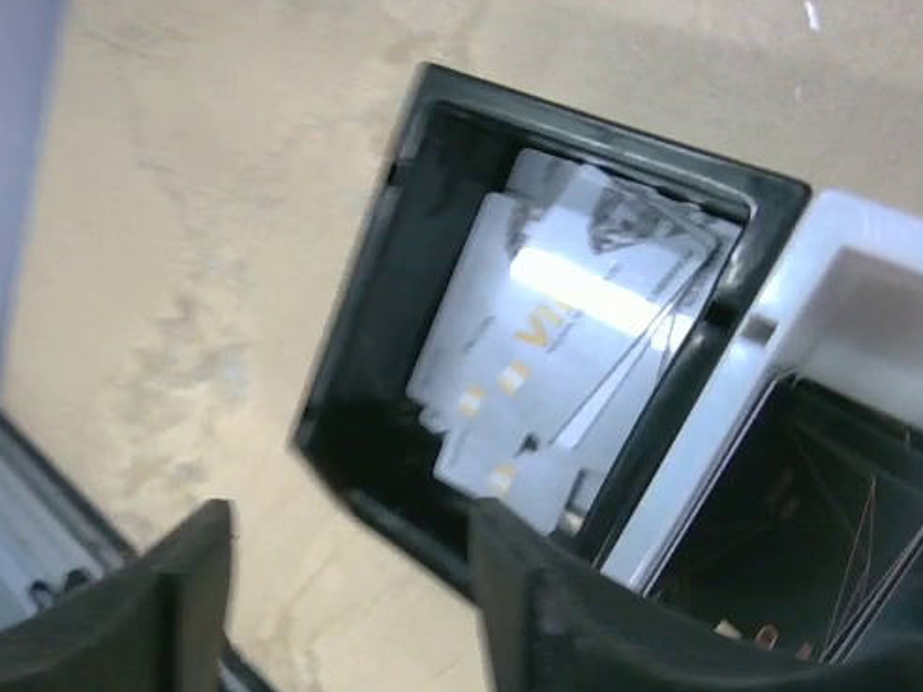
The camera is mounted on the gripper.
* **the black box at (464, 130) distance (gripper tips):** 0.155 meters
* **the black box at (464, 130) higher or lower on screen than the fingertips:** higher
